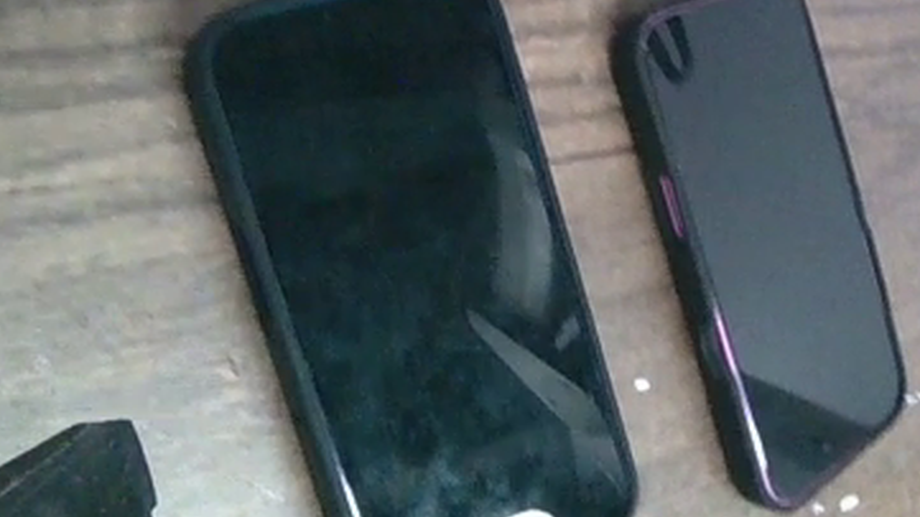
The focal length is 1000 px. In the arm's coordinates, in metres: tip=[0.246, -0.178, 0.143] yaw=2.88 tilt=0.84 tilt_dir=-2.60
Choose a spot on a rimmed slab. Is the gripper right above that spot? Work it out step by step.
Rimmed slab: at (403, 309)
Going straight down, the gripper lands at: (187, 356)
Gap right in the picture ≈ 0.044 m
Gap up in the picture ≈ 0.008 m
Picture right, in the arm's axes = (cos(yaw), sin(yaw)) = (cos(2.88), sin(2.88)) = (-0.966, 0.259)
Picture up, in the arm's axes = (-sin(yaw), cos(yaw)) = (-0.259, -0.966)
Move = gap right × picture right + gap up × picture up = 0.044 × (-0.966, 0.259) + 0.008 × (-0.259, -0.966) = (-0.045, 0.004) m
Goal = tip + move = (0.246, -0.178) + (-0.045, 0.004) = (0.201, -0.174) m
Distance to move = √((-0.045)² + 0.004²) = 0.045 m
Lined up (within 0.02 m)? 0.045 ≥ 0.02, so no
